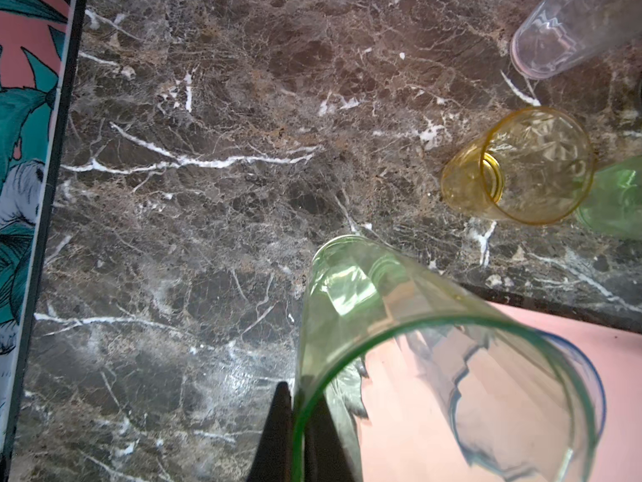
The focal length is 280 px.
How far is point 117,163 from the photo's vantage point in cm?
29.7

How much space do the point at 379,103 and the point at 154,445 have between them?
43.3 centimetres

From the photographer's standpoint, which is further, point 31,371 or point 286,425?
point 31,371

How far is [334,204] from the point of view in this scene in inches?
12.23

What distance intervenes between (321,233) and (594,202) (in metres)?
0.265

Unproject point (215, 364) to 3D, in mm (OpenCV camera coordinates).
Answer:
(-118, 128, 310)

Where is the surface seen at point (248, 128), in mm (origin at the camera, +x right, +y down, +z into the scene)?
(-81, -115, 303)

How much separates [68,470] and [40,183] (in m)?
0.324

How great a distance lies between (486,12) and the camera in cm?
31.2

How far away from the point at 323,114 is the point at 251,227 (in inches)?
5.50

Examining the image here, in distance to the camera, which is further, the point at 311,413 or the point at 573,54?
the point at 573,54

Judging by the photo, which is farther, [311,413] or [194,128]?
[194,128]

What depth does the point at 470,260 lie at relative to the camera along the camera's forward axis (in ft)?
1.050

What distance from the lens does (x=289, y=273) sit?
311 millimetres

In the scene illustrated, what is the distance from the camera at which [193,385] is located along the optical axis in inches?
12.19

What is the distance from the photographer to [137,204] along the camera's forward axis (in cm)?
29.9

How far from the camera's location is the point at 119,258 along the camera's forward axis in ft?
0.986

